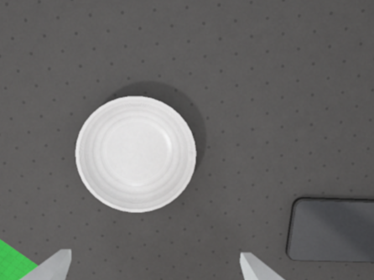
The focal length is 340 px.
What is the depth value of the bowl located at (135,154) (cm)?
35.6 cm
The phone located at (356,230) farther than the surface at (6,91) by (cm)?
6.4 cm
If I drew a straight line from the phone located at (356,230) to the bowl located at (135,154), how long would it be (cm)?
26.5 cm
